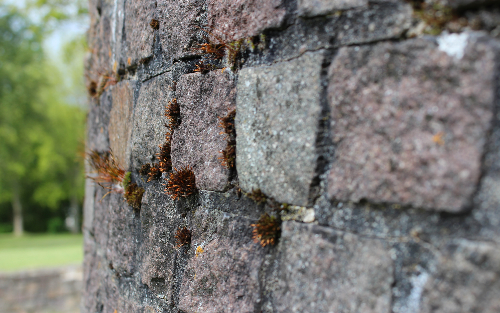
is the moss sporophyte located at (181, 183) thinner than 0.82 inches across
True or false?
False.
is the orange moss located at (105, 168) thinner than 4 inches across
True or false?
True.
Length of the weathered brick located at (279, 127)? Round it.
5 inches.
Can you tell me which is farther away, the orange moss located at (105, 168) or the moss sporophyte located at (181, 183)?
The orange moss.
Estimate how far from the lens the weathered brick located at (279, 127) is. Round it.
19 inches.
